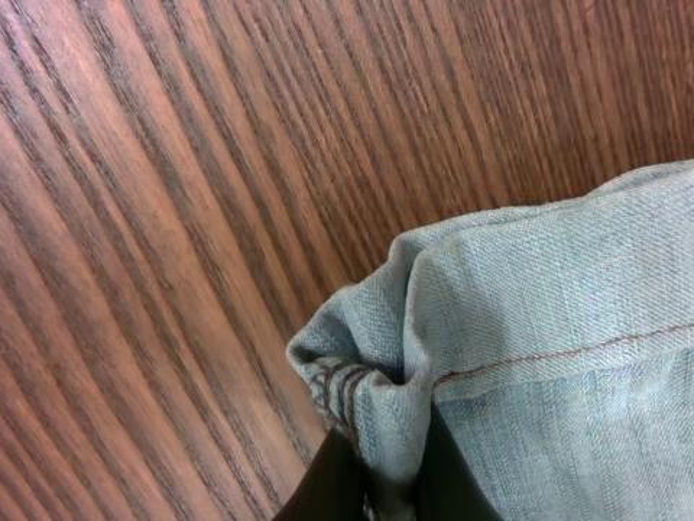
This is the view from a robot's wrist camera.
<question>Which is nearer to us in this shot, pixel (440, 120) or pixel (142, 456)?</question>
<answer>pixel (440, 120)</answer>
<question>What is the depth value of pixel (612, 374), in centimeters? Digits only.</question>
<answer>9.0</answer>
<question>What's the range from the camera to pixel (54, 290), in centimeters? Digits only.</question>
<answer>9.1</answer>
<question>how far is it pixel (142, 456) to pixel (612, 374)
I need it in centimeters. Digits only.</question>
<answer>9.9</answer>
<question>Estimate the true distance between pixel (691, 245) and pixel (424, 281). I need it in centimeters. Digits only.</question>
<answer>5.1</answer>
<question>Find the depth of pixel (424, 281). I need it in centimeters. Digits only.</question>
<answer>8.5</answer>
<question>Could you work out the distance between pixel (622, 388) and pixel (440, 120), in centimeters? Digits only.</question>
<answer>6.6</answer>
